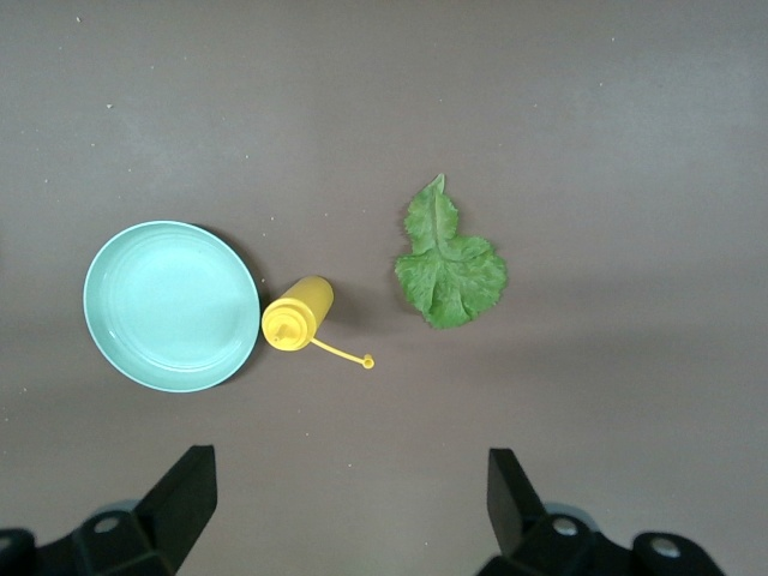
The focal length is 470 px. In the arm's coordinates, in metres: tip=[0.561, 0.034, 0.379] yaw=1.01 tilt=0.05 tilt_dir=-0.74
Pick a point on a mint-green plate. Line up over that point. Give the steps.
Mint-green plate: at (169, 294)
Spot straight below the gripper: (377, 287)
Gap right in the picture ≈ -0.241 m
Gap up in the picture ≈ -0.005 m
Picture right, in the arm's axes = (cos(yaw), sin(yaw)) = (cos(1.01), sin(1.01)) = (0.532, 0.847)
Picture up, in the arm's axes = (-sin(yaw), cos(yaw)) = (-0.847, 0.532)
Move = gap right · picture right + gap up · picture up = -0.241 · (0.532, 0.847) + (-0.005) · (-0.847, 0.532) = (-0.124, -0.207) m
Target = tip + move = (0.561, 0.034) + (-0.124, -0.207) = (0.437, -0.173) m
Length of the move = √((-0.124)² + (-0.207)²) = 0.241 m
Lined up before moving (within 0.02 m)? 0.241 ≥ 0.02, so no
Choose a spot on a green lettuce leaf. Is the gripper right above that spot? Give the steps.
Green lettuce leaf: at (451, 276)
Spot straight below the gripper: (377, 287)
Gap right in the picture ≈ 0.084 m
Gap up in the picture ≈ 0.013 m
Picture right, in the arm's axes = (cos(yaw), sin(yaw)) = (cos(1.01), sin(1.01)) = (0.532, 0.847)
Picture up, in the arm's axes = (-sin(yaw), cos(yaw)) = (-0.847, 0.532)
Move = gap right · picture right + gap up · picture up = 0.084 · (0.532, 0.847) + 0.013 · (-0.847, 0.532) = (0.034, 0.078) m
Target = tip + move = (0.561, 0.034) + (0.034, 0.078) = (0.595, 0.112) m
Length of the move = √(0.034² + 0.078²) = 0.085 m
Lined up (within 0.02 m)? 0.085 ≥ 0.02, so no
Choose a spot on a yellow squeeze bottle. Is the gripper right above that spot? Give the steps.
Yellow squeeze bottle: at (292, 321)
Spot straight below the gripper: (377, 287)
Gap right in the picture ≈ -0.069 m
Gap up in the picture ≈ -0.003 m
Picture right, in the arm's axes = (cos(yaw), sin(yaw)) = (cos(1.01), sin(1.01)) = (0.532, 0.847)
Picture up, in the arm's axes = (-sin(yaw), cos(yaw)) = (-0.847, 0.532)
Move = gap right · picture right + gap up · picture up = -0.069 · (0.532, 0.847) + (-0.003) · (-0.847, 0.532) = (-0.034, -0.060) m
Target = tip + move = (0.561, 0.034) + (-0.034, -0.060) = (0.527, -0.026) m
Length of the move = √((-0.034)² + (-0.060)²) = 0.069 m
Lined up (within 0.02 m)? 0.069 ≥ 0.02, so no
